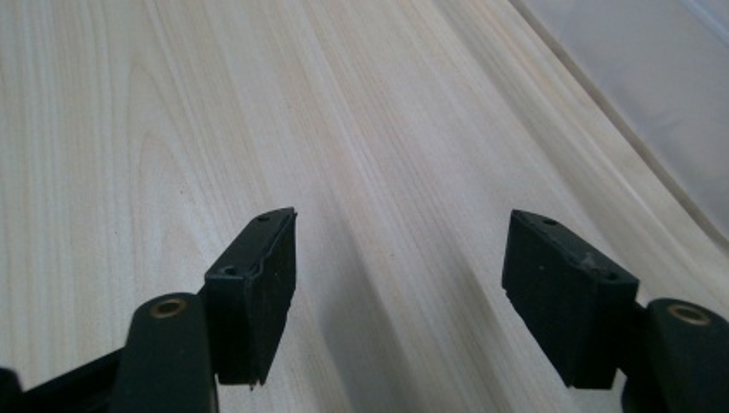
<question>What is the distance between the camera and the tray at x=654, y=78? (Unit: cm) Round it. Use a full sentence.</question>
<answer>Measured from the camera, the tray at x=654, y=78 is 11 cm away.</answer>
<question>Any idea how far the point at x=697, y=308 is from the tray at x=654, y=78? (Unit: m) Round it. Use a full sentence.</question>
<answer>Measured point to point, the point at x=697, y=308 and the tray at x=654, y=78 are 0.08 m apart.</answer>
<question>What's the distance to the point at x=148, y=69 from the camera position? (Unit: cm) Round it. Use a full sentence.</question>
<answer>The point at x=148, y=69 sits 16 cm from the camera.</answer>
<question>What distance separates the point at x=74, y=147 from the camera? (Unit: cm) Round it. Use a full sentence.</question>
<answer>The distance between the lens and the point at x=74, y=147 is 15 cm.</answer>
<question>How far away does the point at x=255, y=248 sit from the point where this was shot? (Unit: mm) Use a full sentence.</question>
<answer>The point at x=255, y=248 is at a depth of 76 mm.</answer>
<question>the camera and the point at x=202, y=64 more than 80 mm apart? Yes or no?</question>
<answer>yes</answer>
